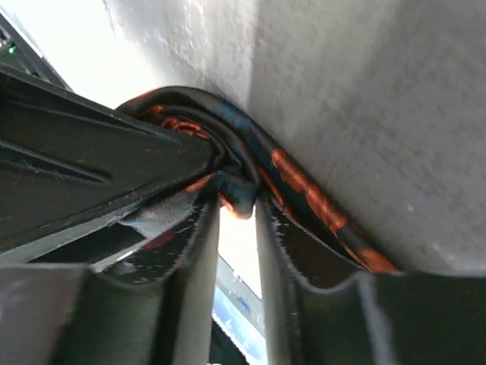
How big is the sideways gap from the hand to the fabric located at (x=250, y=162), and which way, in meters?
Right: 0.005 m
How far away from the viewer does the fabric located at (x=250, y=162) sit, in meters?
~0.129 m
